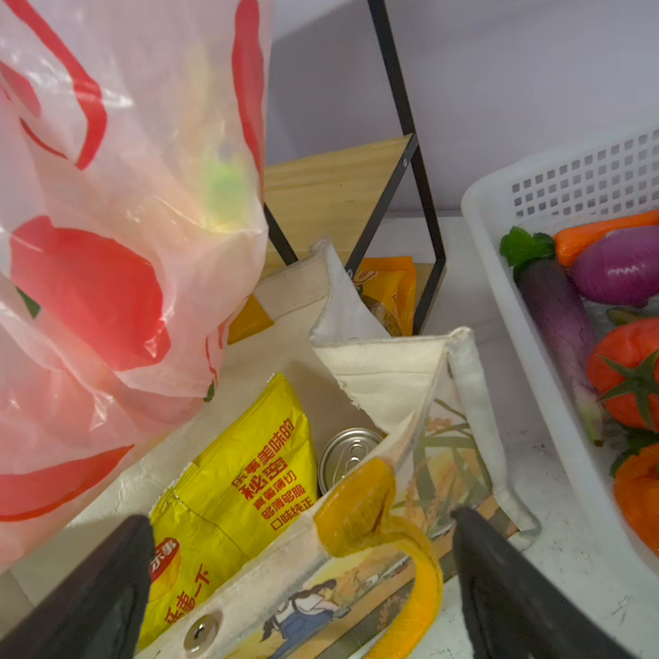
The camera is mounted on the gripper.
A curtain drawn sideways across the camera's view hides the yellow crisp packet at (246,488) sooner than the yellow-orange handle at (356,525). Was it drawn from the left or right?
Left.
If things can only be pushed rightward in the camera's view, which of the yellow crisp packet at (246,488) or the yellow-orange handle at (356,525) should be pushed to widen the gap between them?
The yellow-orange handle.
